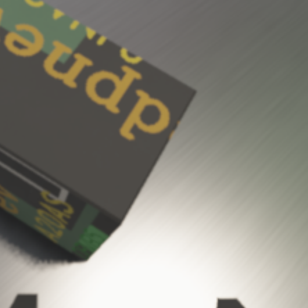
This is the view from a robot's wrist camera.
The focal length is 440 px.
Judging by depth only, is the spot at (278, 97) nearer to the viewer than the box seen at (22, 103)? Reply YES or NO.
NO.
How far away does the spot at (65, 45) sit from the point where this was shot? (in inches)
4.9 in.
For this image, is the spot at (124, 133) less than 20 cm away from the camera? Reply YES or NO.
YES.
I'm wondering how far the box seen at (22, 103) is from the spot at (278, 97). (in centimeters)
13.2 cm.
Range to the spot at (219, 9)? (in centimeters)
22.2 cm.
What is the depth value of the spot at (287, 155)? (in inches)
7.8 in.
